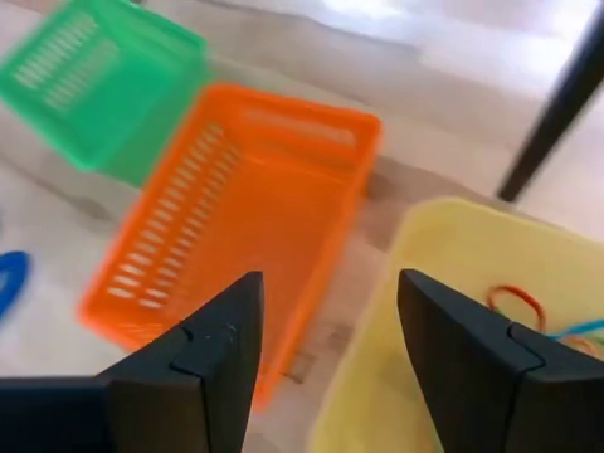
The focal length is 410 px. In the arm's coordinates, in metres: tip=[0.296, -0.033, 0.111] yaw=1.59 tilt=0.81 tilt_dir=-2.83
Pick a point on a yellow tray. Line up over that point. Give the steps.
Yellow tray: pixel (477, 247)
Spot straight below the gripper: (391, 348)
Gap right in the picture ≈ 0.051 m
Gap up in the picture ≈ 0.052 m
Picture right, in the arm's axes = (cos(yaw), sin(yaw)) = (cos(1.59), sin(1.59)) = (-0.019, 1.000)
Picture up, in the arm's axes = (-sin(yaw), cos(yaw)) = (-1.000, -0.019)
Move = gap right * picture right + gap up * picture up = 0.051 * (-0.019, 1.000) + 0.052 * (-1.000, -0.019) = (-0.053, 0.050) m
Target = tip + move = (0.296, -0.033) + (-0.053, 0.050) = (0.243, 0.017) m
Distance to move = sqrt((-0.053)^2 + 0.050^2) = 0.073 m
Lined up already (within 0.02 m)? 0.073 >= 0.02, so no
